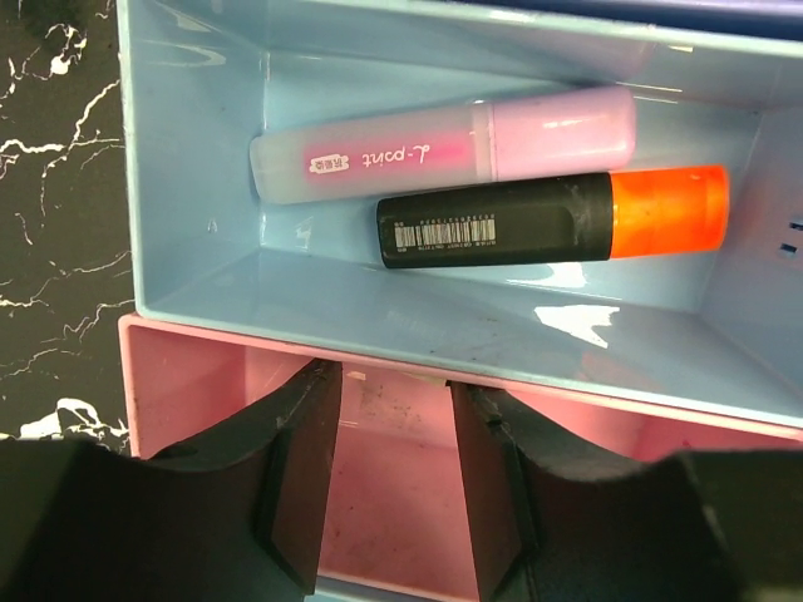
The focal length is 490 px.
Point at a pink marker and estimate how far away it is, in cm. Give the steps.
Location: (572, 132)
Opposite edges: (254, 173), (633, 125)
Size in the image = sqrt((633 - 254)**2 + (173 - 125)**2) = 382 px
Real size ~ 11.8 cm
Distance from the camera = focal length * real size / size in the image = 490 * 11.8 / 382 = 15.1 cm
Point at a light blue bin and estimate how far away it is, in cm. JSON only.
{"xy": [684, 331], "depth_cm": 15.3}
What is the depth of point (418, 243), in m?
0.161
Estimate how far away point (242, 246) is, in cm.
17.0
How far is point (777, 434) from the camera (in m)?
0.109
